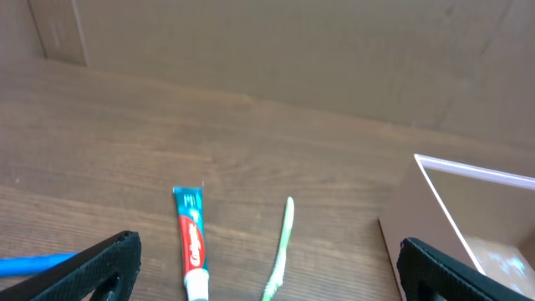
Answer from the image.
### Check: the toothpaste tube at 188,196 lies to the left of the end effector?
yes

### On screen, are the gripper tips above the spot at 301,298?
Yes.

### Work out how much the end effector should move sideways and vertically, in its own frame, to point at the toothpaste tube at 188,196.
It's 93 mm to the left and 115 mm down in the gripper's frame.

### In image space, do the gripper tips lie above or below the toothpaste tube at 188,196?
In the picture, the gripper tips are below the toothpaste tube at 188,196.

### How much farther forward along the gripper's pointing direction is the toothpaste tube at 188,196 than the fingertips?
Looks like 191 mm.

